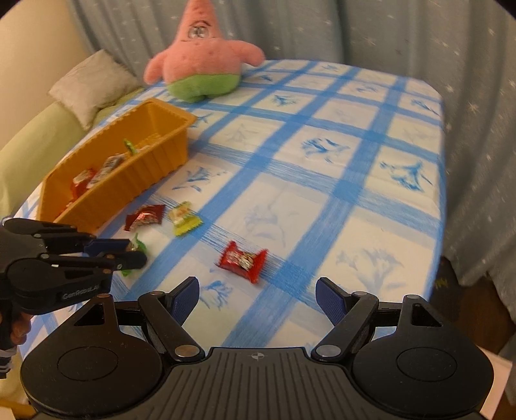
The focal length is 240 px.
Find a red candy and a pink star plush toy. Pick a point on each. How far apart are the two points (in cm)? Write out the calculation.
Red candy: at (246, 264), depth ≈ 19.5 cm
Pink star plush toy: at (201, 64), depth ≈ 37.2 cm
Offset across the image ≈ 34.3 cm
Depth offset = 37.2 - 19.5 = 17.7 cm
Straight-line distance = sqrt(offset across the image^2 + depth offset^2) = sqrt(34.3^2 + 17.7^2) = 38.6 cm
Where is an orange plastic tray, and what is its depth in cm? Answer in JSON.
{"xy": [154, 123], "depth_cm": 40.3}
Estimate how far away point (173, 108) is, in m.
0.324
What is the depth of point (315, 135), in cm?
30.8
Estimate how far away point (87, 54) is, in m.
1.010
